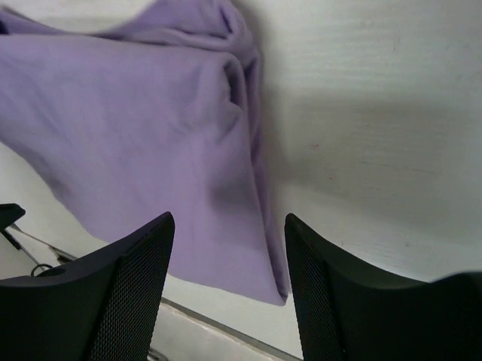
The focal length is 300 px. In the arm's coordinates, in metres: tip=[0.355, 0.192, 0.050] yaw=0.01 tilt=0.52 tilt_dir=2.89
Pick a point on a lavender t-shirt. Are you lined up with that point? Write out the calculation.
Lavender t-shirt: at (135, 150)
Spot straight below the gripper: (248, 192)
Offset right in the picture ≈ -0.076 m
Offset up in the picture ≈ 0.005 m
Picture right, in the arm's axes = (cos(yaw), sin(yaw)) = (cos(0.01), sin(0.01)) = (1.000, 0.010)
Picture up, in the arm's axes = (-sin(yaw), cos(yaw)) = (-0.010, 1.000)
Move = offset right * picture right + offset up * picture up = -0.076 * (1.000, 0.010) + 0.005 * (-0.010, 1.000) = (-0.076, 0.004) m
New position = tip + move = (0.355, 0.192) + (-0.076, 0.004) = (0.279, 0.196) m
Length of the move = sqrt((-0.076)^2 + 0.004^2) = 0.076 m
Lined up (within 0.02 m)? 0.076 >= 0.02, so no
